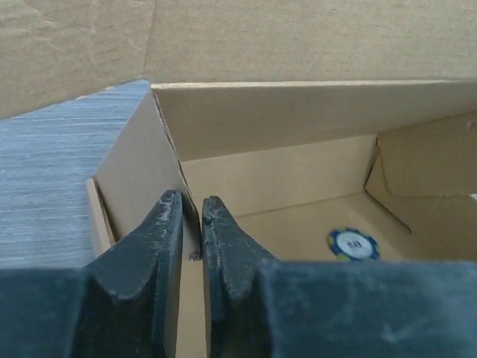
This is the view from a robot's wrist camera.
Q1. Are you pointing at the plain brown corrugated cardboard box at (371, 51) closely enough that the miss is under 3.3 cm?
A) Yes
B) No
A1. B) No

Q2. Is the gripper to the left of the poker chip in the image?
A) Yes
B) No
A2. A) Yes

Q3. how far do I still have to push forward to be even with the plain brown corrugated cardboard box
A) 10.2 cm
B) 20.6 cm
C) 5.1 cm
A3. C) 5.1 cm

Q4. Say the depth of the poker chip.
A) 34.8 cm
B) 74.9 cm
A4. A) 34.8 cm

